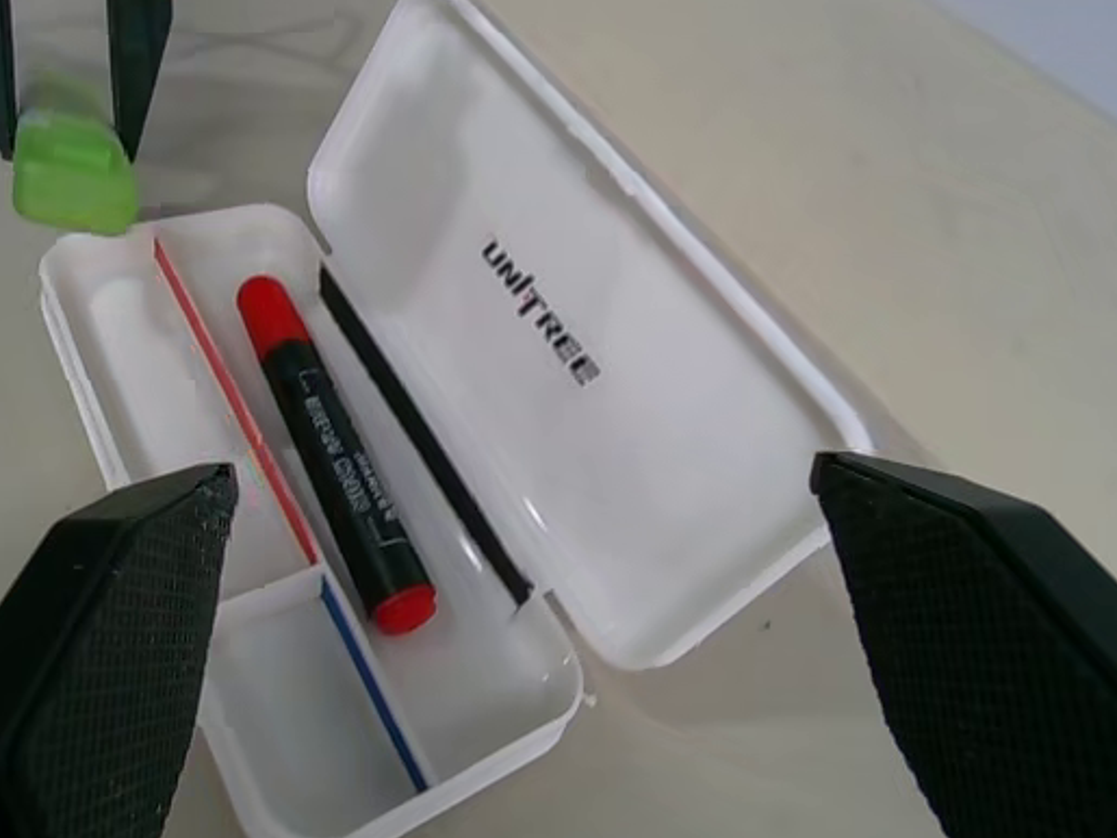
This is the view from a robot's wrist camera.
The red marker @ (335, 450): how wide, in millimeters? 18 mm
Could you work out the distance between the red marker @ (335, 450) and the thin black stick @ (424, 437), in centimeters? 3.2 cm
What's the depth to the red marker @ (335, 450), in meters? 0.242 m
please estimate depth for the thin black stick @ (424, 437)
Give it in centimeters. 26.2 cm
